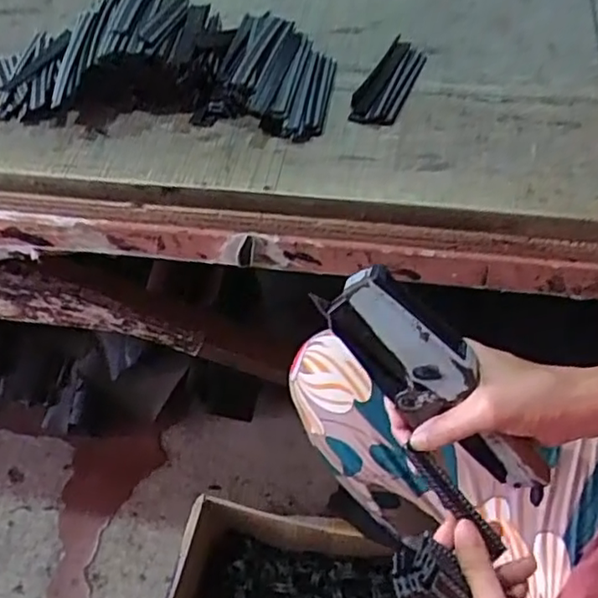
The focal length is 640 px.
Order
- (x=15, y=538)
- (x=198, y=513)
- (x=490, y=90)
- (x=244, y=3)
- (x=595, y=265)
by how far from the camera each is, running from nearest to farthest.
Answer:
1. (x=595, y=265)
2. (x=490, y=90)
3. (x=244, y=3)
4. (x=198, y=513)
5. (x=15, y=538)

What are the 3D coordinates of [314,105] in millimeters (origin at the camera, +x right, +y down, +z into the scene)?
(13, -162, 533)

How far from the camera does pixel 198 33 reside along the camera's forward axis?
0.54 metres

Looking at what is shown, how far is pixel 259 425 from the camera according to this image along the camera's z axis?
1261 mm

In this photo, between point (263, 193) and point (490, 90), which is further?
point (490, 90)

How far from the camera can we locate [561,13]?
607 millimetres

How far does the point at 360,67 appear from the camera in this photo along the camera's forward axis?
566 millimetres

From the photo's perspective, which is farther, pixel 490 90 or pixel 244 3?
pixel 244 3

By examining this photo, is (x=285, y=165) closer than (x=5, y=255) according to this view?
Yes

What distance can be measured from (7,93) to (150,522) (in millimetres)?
870

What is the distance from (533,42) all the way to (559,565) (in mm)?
453

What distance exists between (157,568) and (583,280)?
94.4 centimetres

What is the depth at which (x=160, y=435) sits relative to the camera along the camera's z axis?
4.152ft

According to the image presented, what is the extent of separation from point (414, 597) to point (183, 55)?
42.8cm

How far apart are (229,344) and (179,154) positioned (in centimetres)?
22.8

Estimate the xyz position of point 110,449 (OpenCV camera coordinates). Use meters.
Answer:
(-0.373, 0.297, 1.260)

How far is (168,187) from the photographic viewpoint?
1.616 feet

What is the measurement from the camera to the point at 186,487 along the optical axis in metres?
1.21

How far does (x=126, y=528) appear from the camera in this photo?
1.16m

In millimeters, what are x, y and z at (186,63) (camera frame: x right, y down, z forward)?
(-92, -192, 519)

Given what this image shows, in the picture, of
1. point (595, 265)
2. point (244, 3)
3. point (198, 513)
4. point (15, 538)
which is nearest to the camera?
point (595, 265)

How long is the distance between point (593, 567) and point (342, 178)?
0.32 m

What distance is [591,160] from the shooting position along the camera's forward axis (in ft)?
1.56
